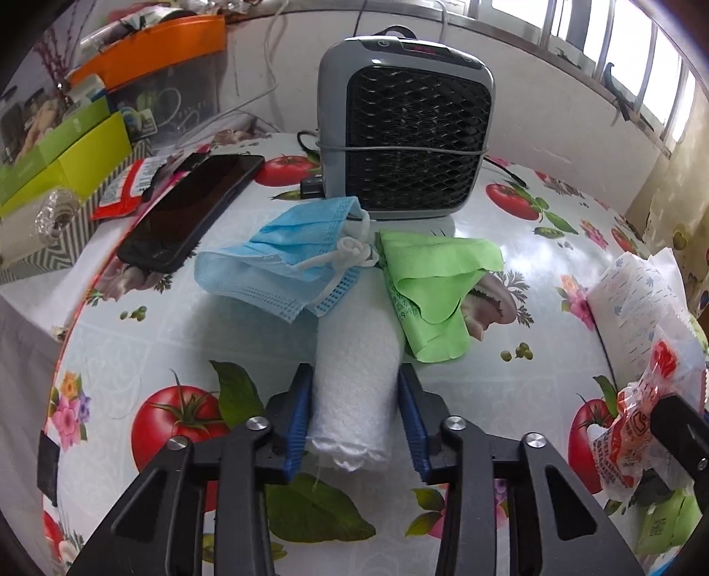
Input: Before grasping, the arm should get the black phone into the image centre. Should the camera yaw left or right?
Output: Left
Input: Suppose the lens is sharp at the distance of the black phone. Is the grey heater blurry from being in front of the focus or behind the focus?
Output: In front of the focus
Input: If the two objects switched spots, which would shift left in the camera's view, the black phone or the grey heater?
Output: The grey heater
Input: If the photo is rotated 90 degrees clockwise, which ends up farther left: the grey heater or the blue face mask?
Output: The blue face mask
